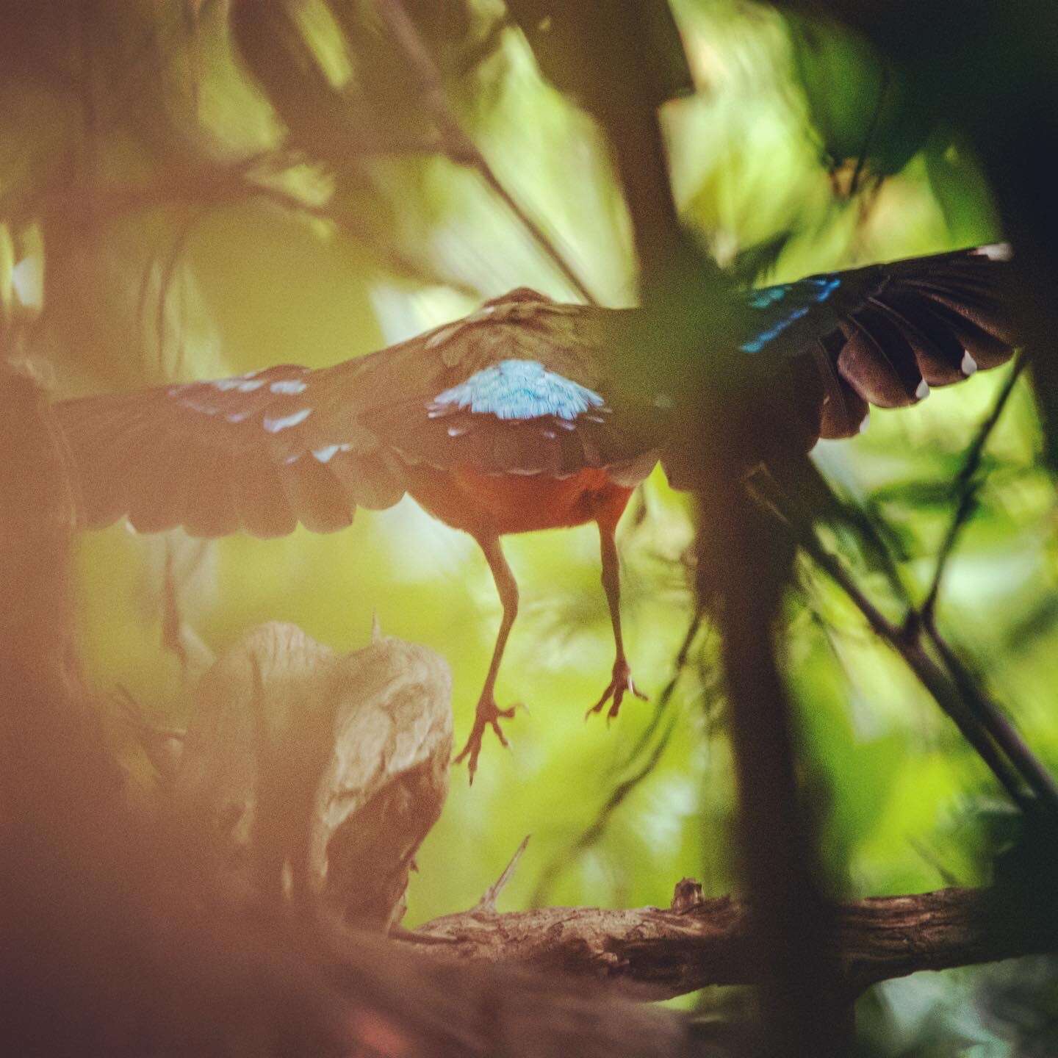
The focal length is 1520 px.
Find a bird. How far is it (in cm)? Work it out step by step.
Location: (522, 421)
Opposite edges: (77, 502), (1010, 332)
Size in the image = sqrt((1010 - 77)^2 + (502 - 332)^2) = 948 px
Actual size: about 28.0 cm
Distance from the camera = focal length * actual size / size in the image = 1520 * 28.0 / 948 = 44.9 cm
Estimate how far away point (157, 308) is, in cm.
46.0
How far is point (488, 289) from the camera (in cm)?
45.9
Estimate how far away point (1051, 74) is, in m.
0.459
